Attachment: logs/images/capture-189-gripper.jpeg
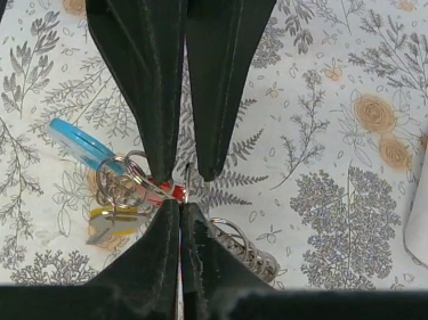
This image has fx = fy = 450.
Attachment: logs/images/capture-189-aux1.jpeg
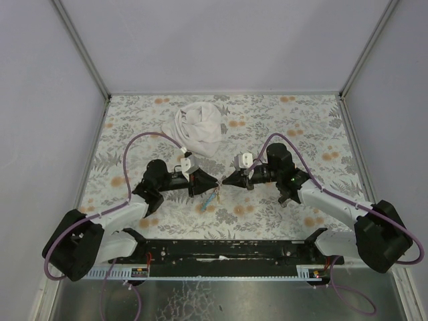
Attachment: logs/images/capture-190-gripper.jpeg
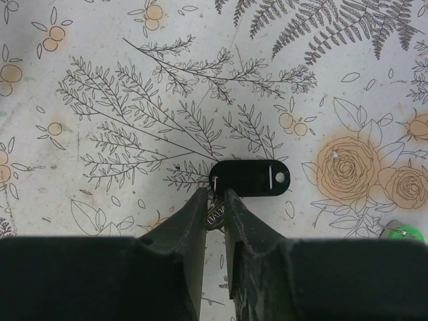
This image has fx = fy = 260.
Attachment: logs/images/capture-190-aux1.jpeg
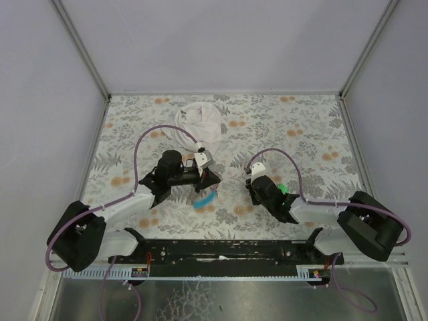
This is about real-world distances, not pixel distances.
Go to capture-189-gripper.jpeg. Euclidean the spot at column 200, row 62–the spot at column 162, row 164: 43 millimeters
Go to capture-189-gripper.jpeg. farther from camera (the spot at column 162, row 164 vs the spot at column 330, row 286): the spot at column 330, row 286
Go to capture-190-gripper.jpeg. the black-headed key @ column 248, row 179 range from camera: 154 millimeters
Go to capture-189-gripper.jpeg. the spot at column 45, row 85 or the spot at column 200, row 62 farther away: the spot at column 45, row 85
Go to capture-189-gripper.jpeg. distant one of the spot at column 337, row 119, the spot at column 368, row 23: the spot at column 368, row 23
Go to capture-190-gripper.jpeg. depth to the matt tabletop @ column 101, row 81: 157 millimeters
